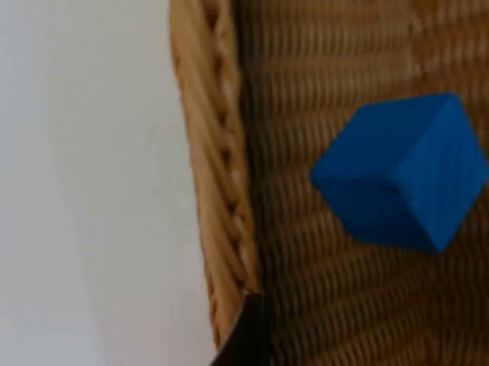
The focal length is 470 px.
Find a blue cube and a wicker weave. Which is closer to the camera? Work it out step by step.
Blue cube: at (401, 175), depth ≈ 19.5 cm
Wicker weave: at (354, 303), depth ≈ 25.4 cm
Depths: 19.5 < 25.4
Closer to the camera: blue cube
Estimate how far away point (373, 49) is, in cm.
25.1
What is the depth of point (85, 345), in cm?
19.7
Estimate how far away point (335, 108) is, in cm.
23.7
